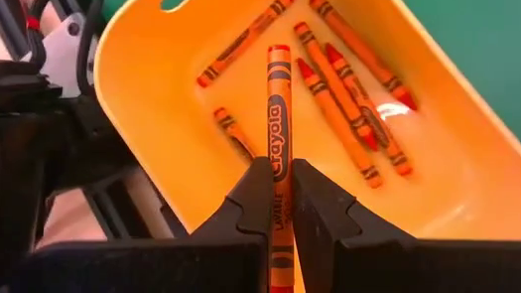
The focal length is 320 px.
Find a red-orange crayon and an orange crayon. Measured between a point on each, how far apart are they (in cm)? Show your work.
Red-orange crayon: pixel (341, 66), depth ~ 19.8 cm
Orange crayon: pixel (320, 3), depth ~ 20.2 cm
Gap across the image ~ 4.2 cm
Depth gap = 20.2 - 19.8 = 0.4 cm
Total distance = sqrt(gap across the image**2 + depth gap**2) = sqrt(4.2**2 + 0.4**2) = 4.2 cm
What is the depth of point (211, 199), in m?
0.18
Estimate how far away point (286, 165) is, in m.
0.10
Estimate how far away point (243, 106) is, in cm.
21.9
